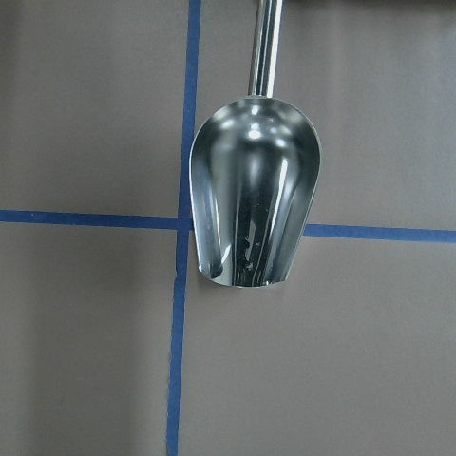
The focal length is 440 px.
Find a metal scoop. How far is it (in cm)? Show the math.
Pixel: (255, 152)
Edge pixels: (194, 143), (318, 143)
Span in the image = 318 - 194 = 124 px
Actual span ≈ 9.1 cm
Depth = focal length * actual span / span in the image = 440 * 9.1 / 124 = 32.3 cm
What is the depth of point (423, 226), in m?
0.361
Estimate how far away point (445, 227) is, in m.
0.360
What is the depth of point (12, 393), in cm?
36.4
